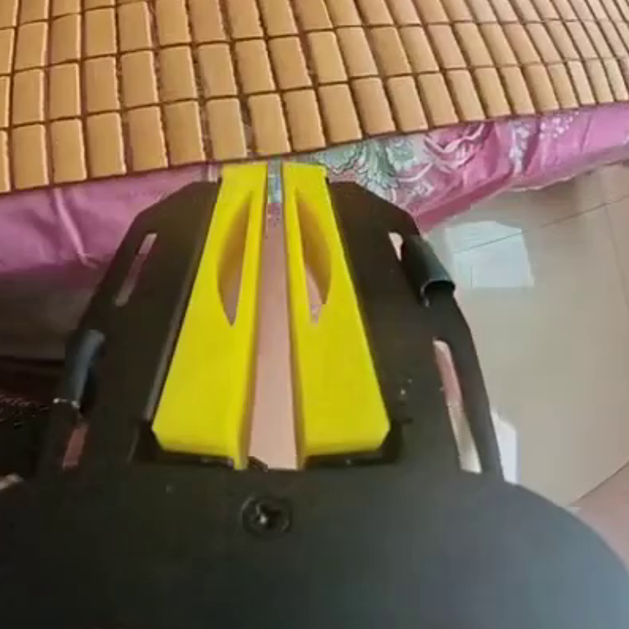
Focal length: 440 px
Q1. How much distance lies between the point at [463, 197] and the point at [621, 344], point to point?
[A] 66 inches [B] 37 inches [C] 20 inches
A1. B

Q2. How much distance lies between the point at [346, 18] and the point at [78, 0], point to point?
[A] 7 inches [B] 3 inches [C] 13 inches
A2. A

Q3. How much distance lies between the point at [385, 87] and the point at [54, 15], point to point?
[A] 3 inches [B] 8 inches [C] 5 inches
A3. B

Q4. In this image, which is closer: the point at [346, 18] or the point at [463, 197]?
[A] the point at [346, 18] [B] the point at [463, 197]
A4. A

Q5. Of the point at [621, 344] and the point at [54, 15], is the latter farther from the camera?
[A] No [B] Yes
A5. A

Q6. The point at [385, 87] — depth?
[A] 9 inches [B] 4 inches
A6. A

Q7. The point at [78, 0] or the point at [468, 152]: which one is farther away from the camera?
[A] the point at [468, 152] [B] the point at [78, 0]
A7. A

